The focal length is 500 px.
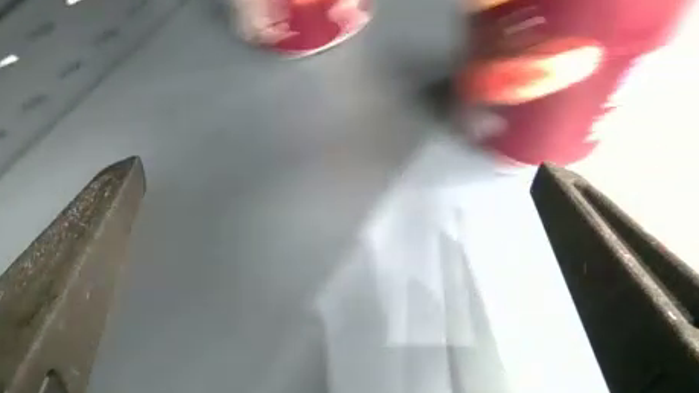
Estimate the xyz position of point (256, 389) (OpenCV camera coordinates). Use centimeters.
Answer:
(-3.2, 6.6, 16.6)

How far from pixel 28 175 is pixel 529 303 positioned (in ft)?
0.741

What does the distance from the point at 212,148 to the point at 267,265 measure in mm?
64

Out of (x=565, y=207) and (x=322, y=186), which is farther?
(x=322, y=186)

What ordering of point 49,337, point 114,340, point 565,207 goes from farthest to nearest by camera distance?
point 114,340
point 565,207
point 49,337

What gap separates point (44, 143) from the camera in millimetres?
232

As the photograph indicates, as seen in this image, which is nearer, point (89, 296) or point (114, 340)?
point (89, 296)

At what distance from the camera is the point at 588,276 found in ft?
0.353

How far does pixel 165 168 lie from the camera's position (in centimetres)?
21.7

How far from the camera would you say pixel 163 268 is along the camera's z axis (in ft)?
0.633

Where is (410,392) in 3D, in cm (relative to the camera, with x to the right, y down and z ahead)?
(2.0, 6.5, 16.6)

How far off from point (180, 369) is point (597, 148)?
0.183 meters

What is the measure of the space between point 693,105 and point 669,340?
0.173m

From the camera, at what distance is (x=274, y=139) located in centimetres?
21.9

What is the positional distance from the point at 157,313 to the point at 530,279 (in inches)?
5.50

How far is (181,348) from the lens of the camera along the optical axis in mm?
177

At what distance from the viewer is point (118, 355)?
0.179 meters

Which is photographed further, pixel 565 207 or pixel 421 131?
pixel 421 131

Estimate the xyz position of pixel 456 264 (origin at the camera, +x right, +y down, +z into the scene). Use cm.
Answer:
(3.9, 2.5, 18.8)

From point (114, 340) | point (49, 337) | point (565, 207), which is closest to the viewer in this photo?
point (49, 337)

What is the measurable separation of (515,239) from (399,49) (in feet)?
0.345

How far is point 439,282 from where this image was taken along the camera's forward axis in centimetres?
18.5

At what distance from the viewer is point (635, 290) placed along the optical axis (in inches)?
3.62
